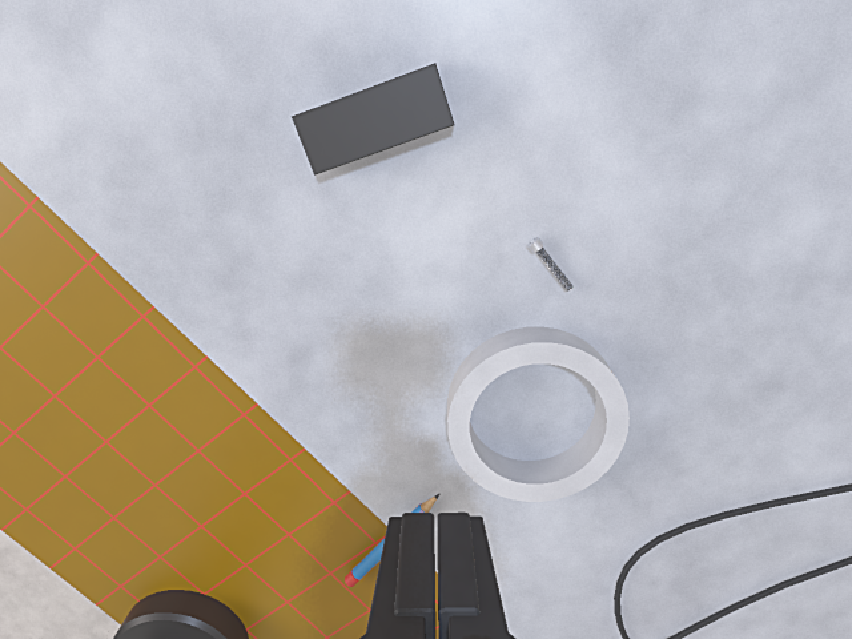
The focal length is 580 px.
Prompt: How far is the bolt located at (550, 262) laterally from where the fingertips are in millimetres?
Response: Right 62 mm

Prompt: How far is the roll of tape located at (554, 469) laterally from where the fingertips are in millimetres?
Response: Right 72 mm

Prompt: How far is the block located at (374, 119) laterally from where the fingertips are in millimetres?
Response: Left 28 mm

